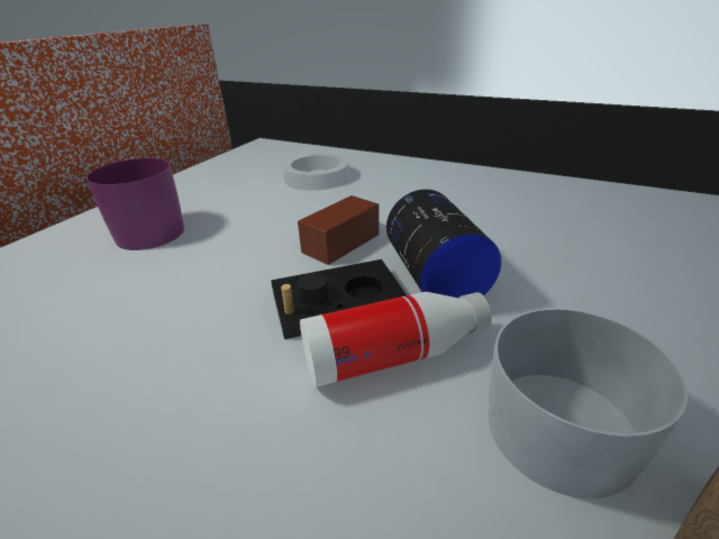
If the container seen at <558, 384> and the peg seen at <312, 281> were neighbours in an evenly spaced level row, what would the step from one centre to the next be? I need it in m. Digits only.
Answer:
0.214
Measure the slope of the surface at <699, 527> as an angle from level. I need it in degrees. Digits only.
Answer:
90
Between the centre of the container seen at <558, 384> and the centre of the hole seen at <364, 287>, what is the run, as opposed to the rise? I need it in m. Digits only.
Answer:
0.190
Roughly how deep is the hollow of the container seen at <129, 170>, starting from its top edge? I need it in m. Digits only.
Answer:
0.078
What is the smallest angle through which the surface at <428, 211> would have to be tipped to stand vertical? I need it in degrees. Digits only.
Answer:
73
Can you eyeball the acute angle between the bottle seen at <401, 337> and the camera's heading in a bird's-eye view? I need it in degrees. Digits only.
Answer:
73
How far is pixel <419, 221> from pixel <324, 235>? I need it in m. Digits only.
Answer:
0.103
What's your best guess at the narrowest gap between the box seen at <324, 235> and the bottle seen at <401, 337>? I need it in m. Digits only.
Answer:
0.123
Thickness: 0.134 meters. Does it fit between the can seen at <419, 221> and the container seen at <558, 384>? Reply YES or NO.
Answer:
NO
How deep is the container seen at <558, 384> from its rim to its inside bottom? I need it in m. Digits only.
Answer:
0.058
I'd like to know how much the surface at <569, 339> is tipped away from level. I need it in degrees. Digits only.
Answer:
87
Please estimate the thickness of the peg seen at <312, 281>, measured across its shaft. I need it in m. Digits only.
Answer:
0.026
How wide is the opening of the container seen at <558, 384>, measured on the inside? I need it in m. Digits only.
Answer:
0.095
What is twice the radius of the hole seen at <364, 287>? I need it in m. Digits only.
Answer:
0.035
